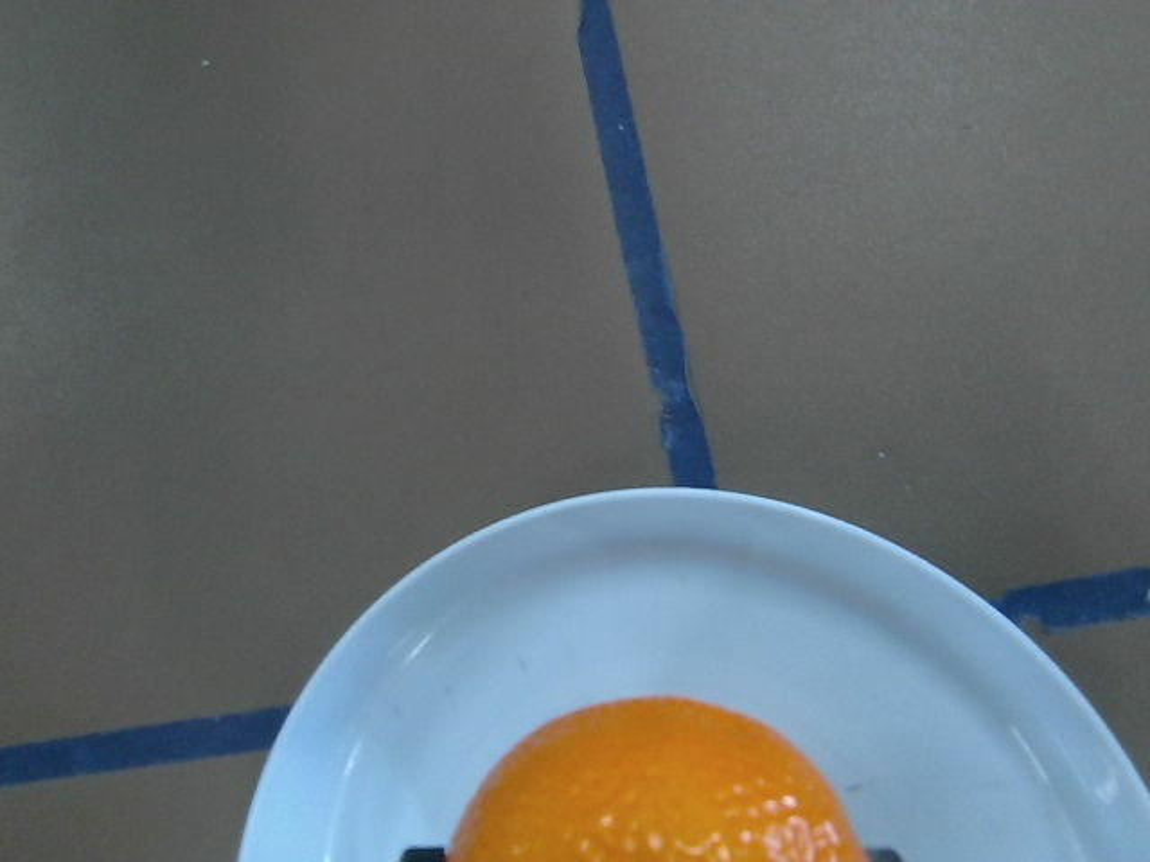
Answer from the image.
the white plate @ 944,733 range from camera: 17 cm.
